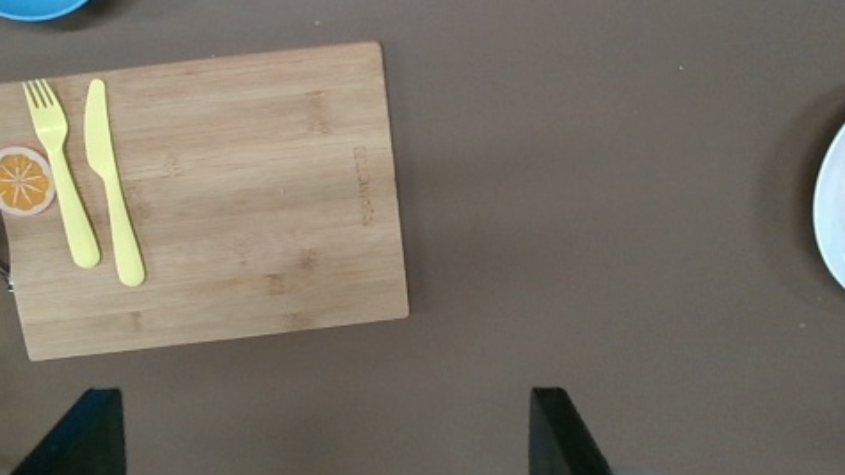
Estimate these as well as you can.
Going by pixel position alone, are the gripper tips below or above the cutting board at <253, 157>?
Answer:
below
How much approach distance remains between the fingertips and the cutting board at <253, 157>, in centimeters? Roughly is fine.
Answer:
41
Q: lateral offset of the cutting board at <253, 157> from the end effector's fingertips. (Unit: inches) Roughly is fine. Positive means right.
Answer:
-3
